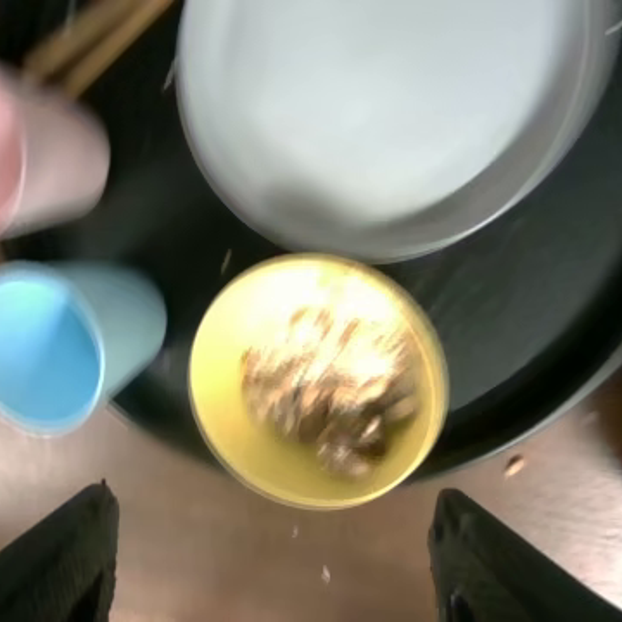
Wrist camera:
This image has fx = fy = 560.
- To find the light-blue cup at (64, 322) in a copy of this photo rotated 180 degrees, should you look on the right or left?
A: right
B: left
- A
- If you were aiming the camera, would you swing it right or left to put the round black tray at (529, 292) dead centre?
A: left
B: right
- B
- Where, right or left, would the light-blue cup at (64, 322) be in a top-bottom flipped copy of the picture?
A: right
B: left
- B
